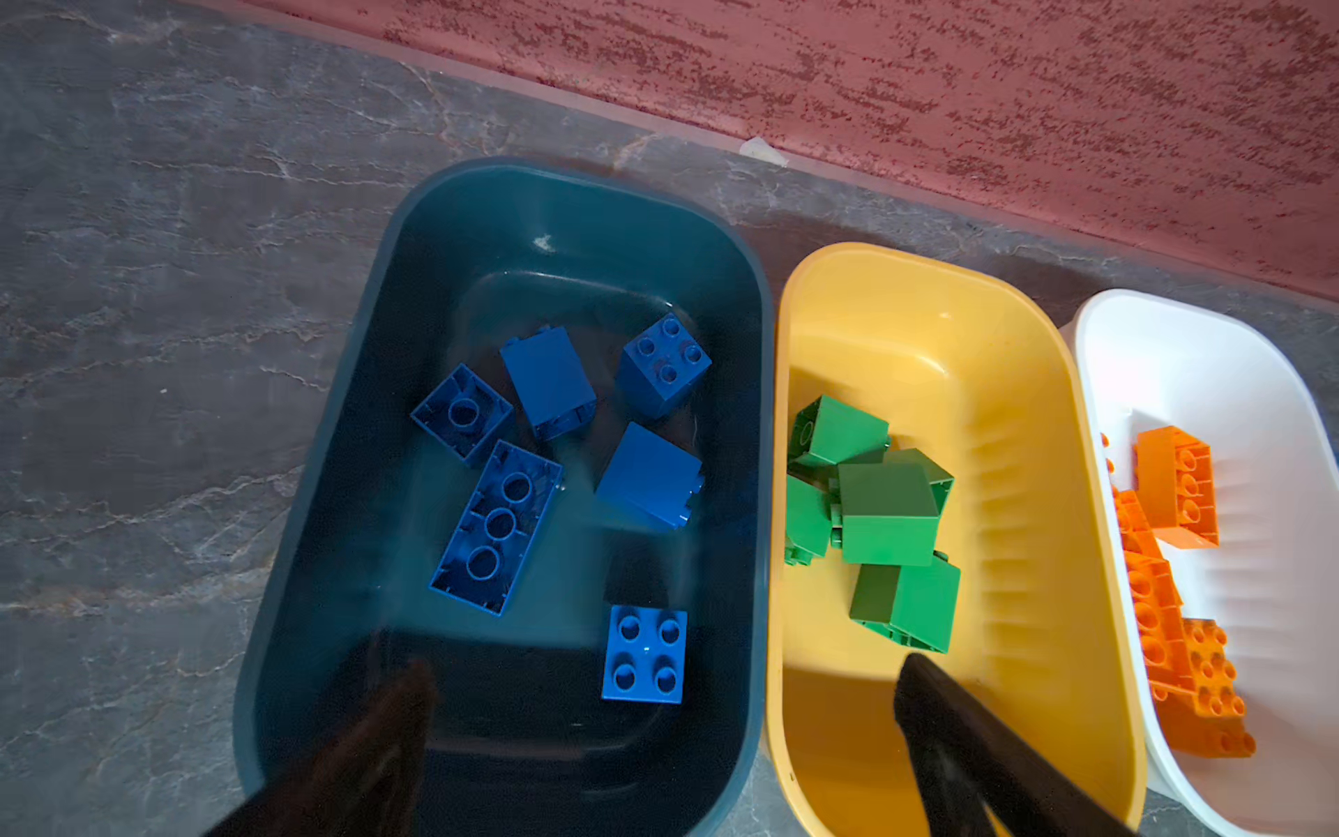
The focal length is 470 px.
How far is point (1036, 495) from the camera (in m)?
0.246
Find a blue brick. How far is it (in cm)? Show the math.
Position in the image: (490, 545)
Edge pixels: (463, 512), (532, 543)
Apparent size = sqrt((532 - 463)^2 + (543 - 512)^2) = 76 px
True size: about 3.3 cm
Depth = focal length * true size / apparent size = 470 * 3.3 / 76 = 20.4 cm
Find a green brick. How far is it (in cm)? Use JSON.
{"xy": [890, 513], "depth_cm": 20.6}
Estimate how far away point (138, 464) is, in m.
0.205
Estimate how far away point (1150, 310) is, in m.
0.273
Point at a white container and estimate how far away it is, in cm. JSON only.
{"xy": [1174, 364], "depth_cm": 30.5}
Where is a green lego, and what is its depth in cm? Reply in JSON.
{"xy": [904, 602], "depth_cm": 22.0}
